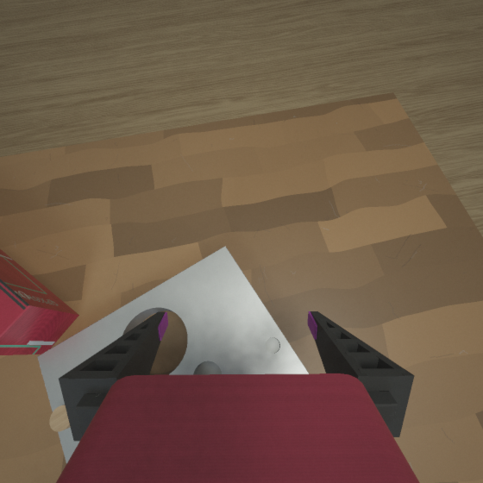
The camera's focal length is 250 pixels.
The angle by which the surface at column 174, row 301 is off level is 0 deg.
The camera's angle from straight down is 23 deg.
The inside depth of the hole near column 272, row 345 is 0.4 cm.
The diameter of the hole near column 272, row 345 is 1.1 cm.
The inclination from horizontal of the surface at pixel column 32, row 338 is 90 deg.
